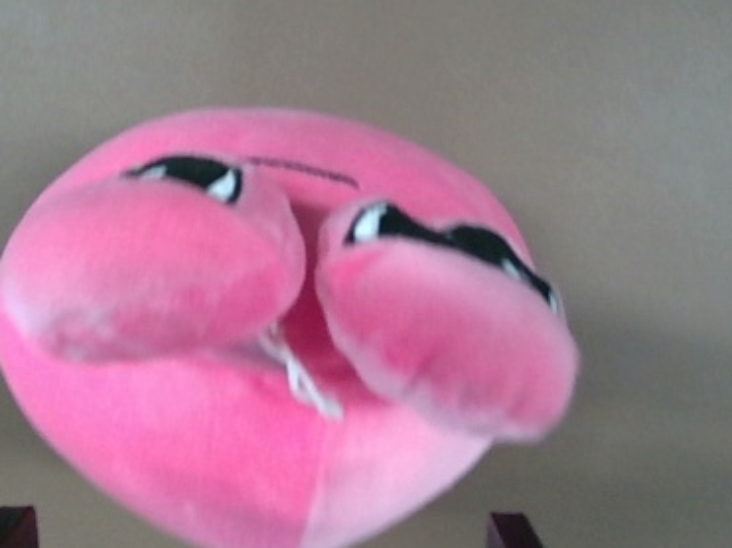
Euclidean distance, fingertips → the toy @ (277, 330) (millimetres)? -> Around 44 mm.
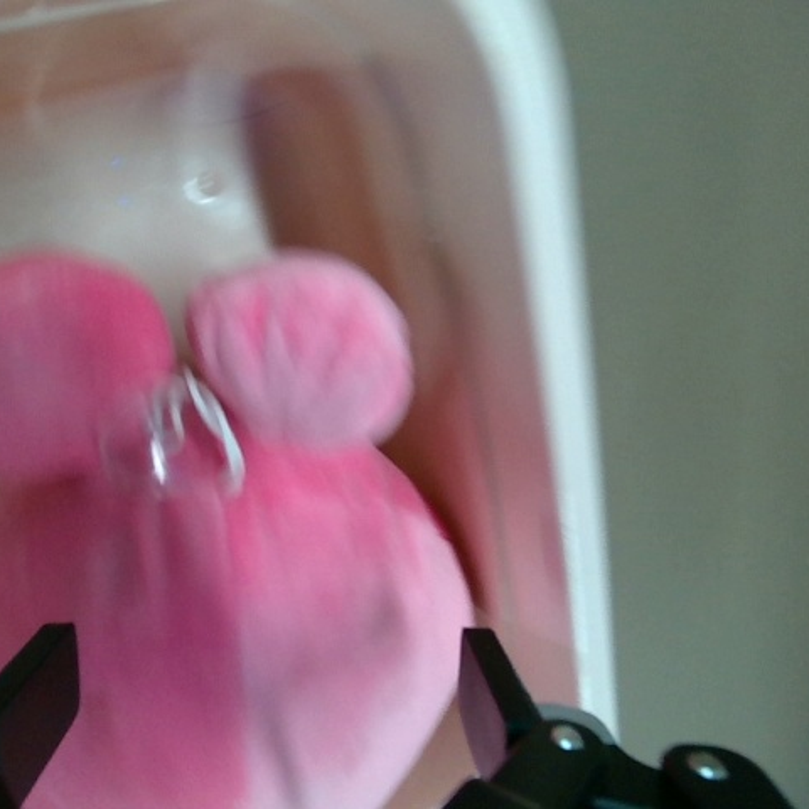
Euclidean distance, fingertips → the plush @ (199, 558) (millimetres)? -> Around 35 mm.
